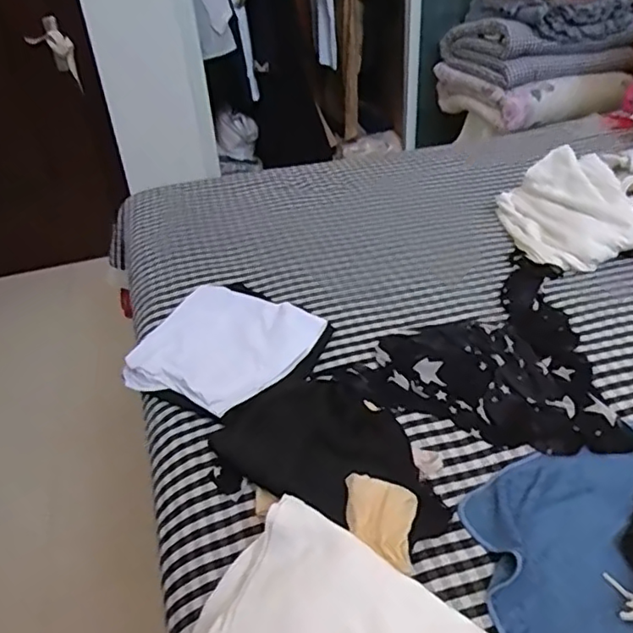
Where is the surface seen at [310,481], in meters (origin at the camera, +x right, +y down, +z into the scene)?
(-0.007, 0.204, 0.732)

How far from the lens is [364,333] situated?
1.023 meters

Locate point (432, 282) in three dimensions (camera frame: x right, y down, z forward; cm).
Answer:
(23.3, -6.9, 119.4)

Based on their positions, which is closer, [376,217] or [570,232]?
[570,232]

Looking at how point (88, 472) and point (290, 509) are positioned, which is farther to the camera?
point (88, 472)

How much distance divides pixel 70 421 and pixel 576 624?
5.646ft

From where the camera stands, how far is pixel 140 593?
1732mm

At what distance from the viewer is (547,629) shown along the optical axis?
0.620 metres

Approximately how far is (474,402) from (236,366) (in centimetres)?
37.5

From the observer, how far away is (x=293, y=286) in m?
1.219

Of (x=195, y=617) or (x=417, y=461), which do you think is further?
(x=417, y=461)

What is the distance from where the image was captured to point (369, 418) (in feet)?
2.770

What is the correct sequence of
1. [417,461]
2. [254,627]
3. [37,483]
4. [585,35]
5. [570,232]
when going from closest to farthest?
[254,627] < [417,461] < [570,232] < [37,483] < [585,35]

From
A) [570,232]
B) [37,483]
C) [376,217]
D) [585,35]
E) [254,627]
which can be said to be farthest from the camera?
[585,35]

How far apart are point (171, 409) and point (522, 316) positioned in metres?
0.605

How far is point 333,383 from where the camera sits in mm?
882

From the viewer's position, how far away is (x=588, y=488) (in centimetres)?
75.5

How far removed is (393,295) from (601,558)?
0.600m

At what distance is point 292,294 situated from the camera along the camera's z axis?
118.2 centimetres

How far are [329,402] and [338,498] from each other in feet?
0.505

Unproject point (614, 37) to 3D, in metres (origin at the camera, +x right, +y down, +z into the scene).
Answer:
(1.173, -1.097, 2.331)

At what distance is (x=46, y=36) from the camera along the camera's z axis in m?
2.033

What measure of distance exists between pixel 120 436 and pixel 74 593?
476 millimetres
